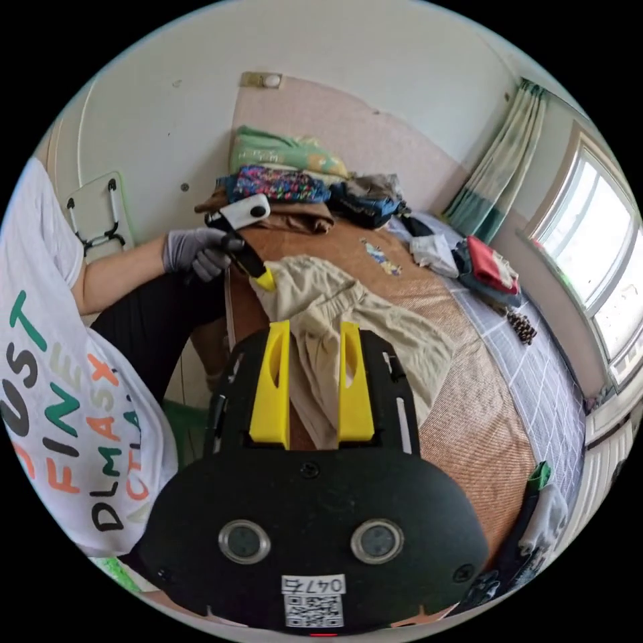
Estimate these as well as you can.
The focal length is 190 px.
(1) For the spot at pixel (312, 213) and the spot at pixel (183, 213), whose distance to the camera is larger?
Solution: The spot at pixel (183, 213).
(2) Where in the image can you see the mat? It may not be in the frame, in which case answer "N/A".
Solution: (482, 429)
